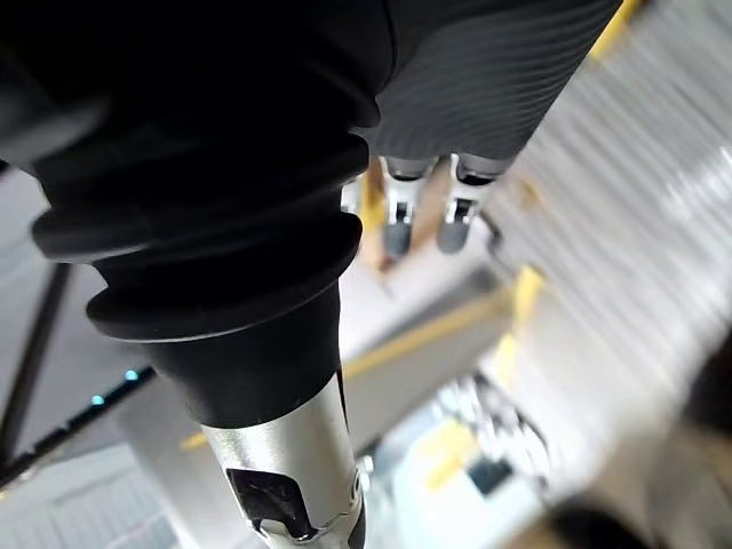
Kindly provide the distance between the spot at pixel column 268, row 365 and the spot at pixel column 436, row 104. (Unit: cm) 6.5 cm
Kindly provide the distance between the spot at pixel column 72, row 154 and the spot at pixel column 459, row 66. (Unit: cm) 6.3 cm
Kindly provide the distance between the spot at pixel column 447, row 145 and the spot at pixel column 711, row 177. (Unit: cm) 93.6 cm
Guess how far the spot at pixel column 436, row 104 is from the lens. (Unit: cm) 7.5 cm
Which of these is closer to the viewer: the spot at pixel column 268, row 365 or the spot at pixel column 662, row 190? the spot at pixel column 268, row 365
